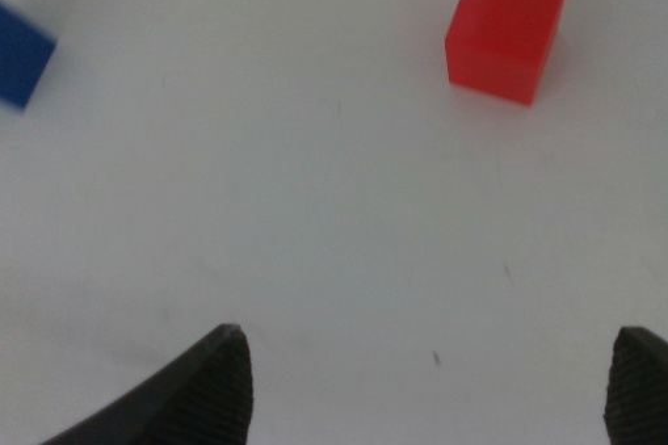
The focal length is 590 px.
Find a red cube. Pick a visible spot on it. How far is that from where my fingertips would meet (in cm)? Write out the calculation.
Where the fingertips would meet: pixel (430, 365), depth ≈ 11.9 cm
Red cube: pixel (505, 37), depth ≈ 30.2 cm
Forward = object depth - fingertip depth = 30.2 - 11.9 = 18.3 cm
Right of the fingertips ≈ 4.8 cm
Down from the fingertips ≈ -11.8 cm
Distance = √(forward² + right² + down²) = √(18.3² + 4.8² + (-11.8)²) = 22.3 cm
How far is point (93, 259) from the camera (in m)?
0.362
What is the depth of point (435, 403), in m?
0.325
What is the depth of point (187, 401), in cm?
8.7
